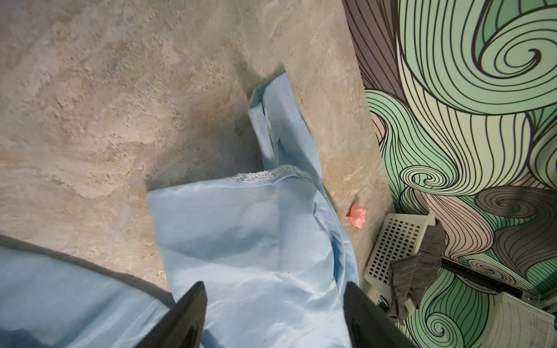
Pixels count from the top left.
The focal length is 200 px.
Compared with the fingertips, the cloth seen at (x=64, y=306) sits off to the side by 15.0 cm left.
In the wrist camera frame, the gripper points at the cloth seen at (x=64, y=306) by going down.
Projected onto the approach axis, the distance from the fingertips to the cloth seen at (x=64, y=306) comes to 2.7 cm.
